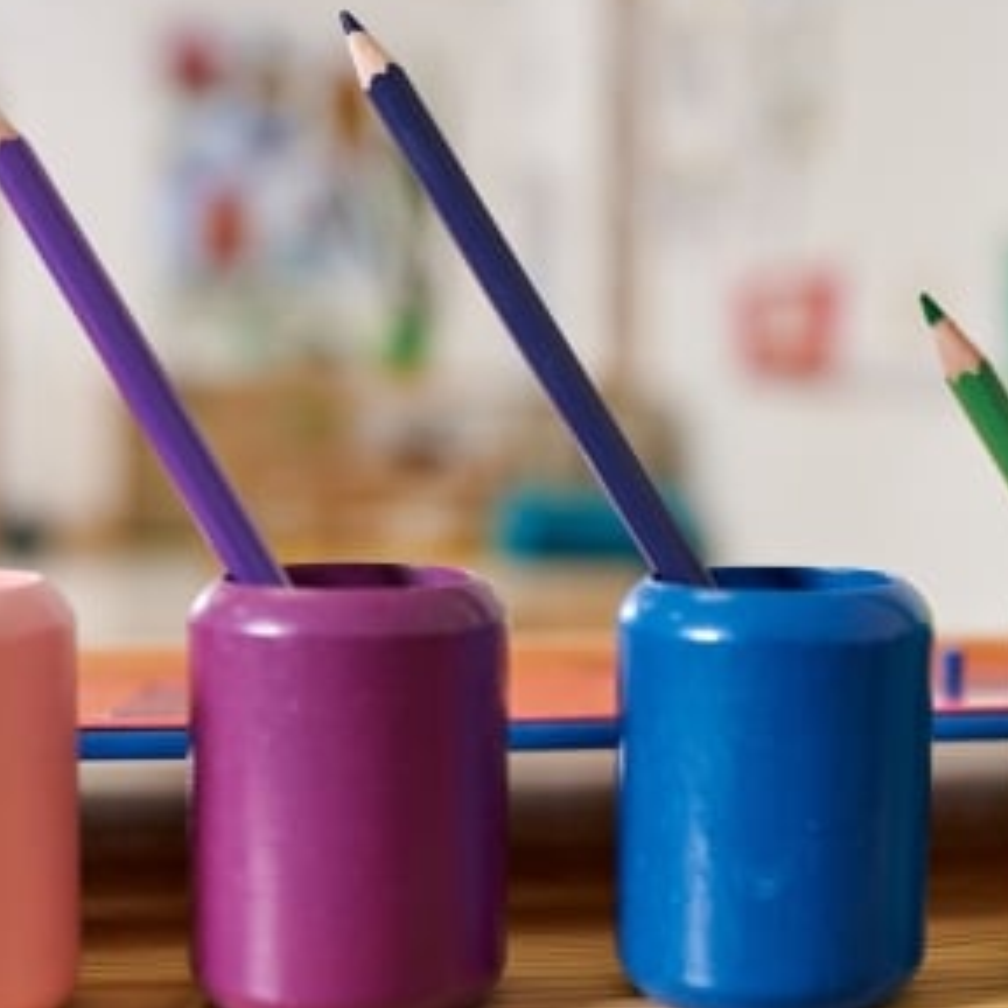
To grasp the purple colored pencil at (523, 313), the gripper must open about 6 millimeters.
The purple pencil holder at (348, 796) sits 474 millimeters from the camera.
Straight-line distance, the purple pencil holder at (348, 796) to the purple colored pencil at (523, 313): 78 millimeters.
